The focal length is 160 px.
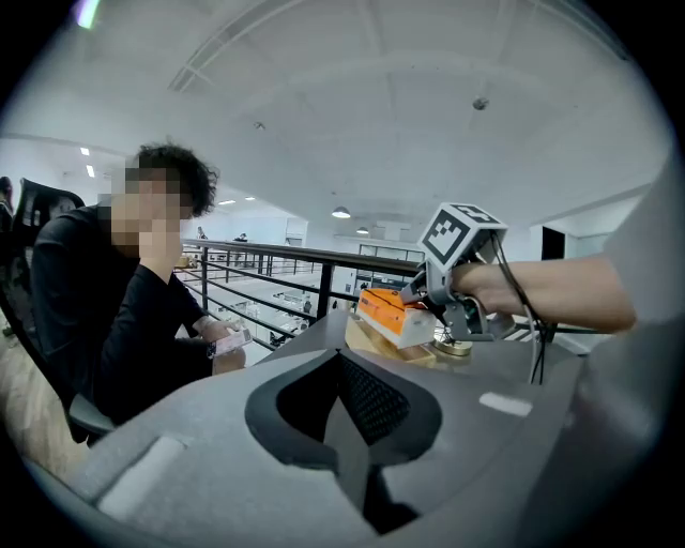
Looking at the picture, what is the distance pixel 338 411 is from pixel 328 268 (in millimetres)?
734

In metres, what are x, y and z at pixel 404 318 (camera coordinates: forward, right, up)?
(0.242, 0.101, -0.072)

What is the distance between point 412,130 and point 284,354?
12.286ft

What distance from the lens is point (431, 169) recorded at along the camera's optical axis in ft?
10.223

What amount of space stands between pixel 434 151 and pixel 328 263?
11.835 feet

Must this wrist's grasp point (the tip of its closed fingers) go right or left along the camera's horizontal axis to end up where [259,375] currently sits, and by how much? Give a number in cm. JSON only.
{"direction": "left", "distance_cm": 5.0}

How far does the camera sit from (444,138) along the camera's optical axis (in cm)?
221.6

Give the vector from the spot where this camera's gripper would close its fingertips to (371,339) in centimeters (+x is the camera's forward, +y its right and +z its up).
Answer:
(24.8, 6.5, -10.2)

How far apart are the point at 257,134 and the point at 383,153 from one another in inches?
103.96

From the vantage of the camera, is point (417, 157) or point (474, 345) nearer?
point (474, 345)

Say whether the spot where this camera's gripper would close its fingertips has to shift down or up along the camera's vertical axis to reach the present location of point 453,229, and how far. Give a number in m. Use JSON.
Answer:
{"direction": "up", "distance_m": 0.102}

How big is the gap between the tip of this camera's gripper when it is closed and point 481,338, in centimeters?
15.9

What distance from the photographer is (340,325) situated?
58.7 cm

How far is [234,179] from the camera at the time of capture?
269.3 cm

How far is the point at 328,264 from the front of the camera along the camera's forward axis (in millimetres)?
906

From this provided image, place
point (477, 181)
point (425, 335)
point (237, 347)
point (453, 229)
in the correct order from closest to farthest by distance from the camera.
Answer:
point (453, 229) → point (425, 335) → point (237, 347) → point (477, 181)

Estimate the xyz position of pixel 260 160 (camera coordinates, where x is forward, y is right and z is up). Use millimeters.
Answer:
(2781, -1669, 2372)

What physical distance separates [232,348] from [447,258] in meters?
0.633

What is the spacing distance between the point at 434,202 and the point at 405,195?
92.7 centimetres

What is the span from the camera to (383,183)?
4091 mm

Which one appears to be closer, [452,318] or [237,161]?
[452,318]

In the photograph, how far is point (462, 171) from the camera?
2.815 meters

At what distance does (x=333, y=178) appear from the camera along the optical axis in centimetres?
415.2

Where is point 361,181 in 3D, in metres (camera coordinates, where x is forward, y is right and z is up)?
(4.157, 0.579, 2.574)

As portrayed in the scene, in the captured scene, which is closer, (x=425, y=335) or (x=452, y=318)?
(x=452, y=318)

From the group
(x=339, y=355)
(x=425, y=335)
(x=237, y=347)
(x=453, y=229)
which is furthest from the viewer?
(x=237, y=347)

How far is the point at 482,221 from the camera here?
0.459ft
